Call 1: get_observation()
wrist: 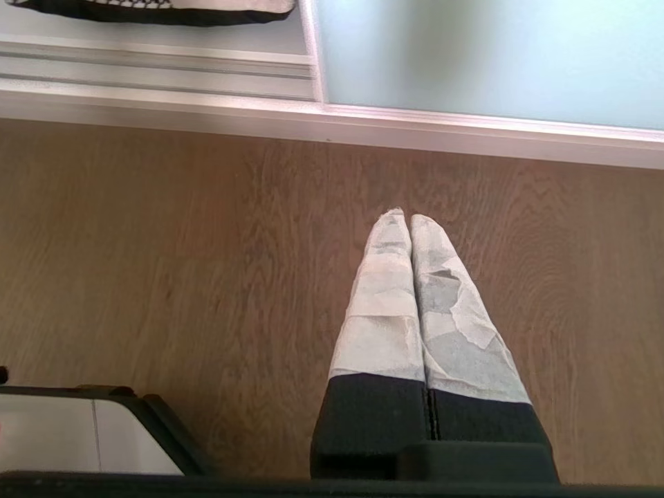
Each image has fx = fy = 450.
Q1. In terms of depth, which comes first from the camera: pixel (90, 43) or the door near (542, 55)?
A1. the door near (542, 55)

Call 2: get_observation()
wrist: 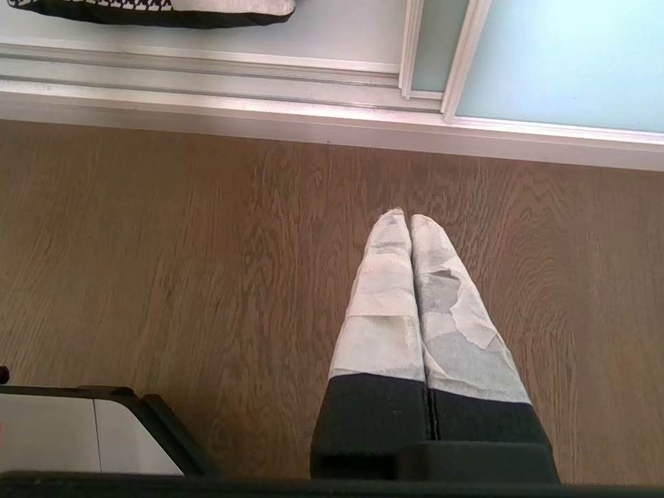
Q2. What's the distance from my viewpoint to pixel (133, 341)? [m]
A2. 0.678 meters

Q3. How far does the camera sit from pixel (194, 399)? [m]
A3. 0.649 meters

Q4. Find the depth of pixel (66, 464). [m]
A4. 0.398 meters

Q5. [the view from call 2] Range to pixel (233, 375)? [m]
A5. 0.656 meters

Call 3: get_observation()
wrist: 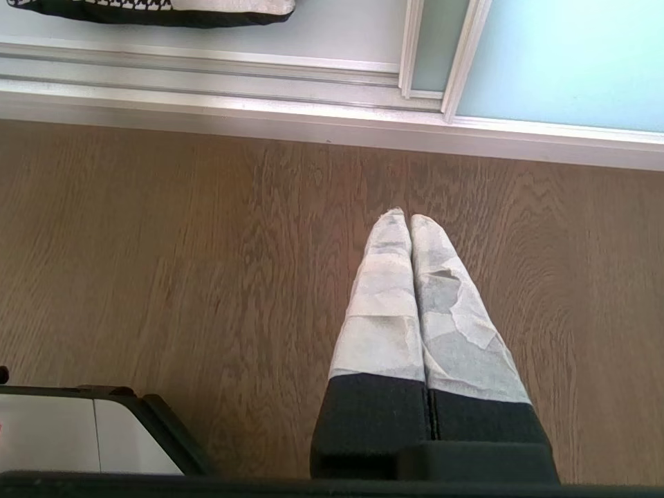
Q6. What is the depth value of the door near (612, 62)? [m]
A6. 0.515 meters

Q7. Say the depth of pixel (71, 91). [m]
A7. 0.733 meters

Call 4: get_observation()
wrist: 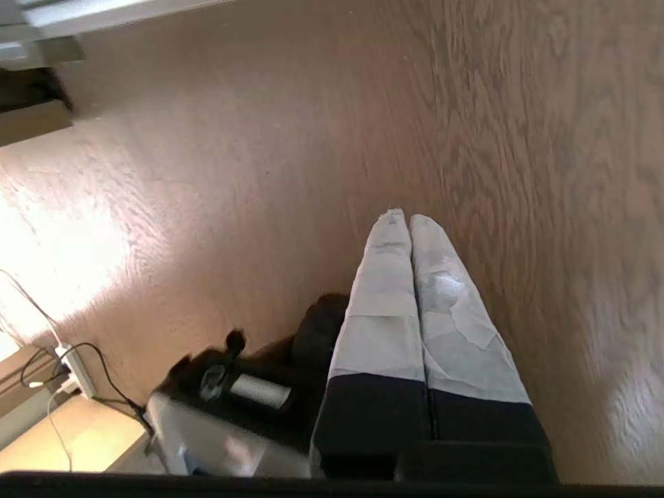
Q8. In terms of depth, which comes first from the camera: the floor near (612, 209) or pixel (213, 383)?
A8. the floor near (612, 209)

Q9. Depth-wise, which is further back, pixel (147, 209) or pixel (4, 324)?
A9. pixel (4, 324)

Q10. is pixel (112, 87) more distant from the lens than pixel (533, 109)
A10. yep

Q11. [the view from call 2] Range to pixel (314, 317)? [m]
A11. 0.672 meters

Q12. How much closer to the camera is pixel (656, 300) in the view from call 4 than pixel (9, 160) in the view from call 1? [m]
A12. 0.377 meters

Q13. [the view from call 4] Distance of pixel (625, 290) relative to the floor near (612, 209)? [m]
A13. 0.089 meters

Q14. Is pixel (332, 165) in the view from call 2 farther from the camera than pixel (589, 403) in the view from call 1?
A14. yep

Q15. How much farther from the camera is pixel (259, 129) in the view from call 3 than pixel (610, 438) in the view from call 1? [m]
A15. 0.149 meters

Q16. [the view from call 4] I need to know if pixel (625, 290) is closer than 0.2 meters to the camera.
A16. nope

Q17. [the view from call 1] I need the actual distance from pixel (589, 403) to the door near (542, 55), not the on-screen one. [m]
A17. 0.483 meters

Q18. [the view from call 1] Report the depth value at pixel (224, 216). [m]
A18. 0.724 meters

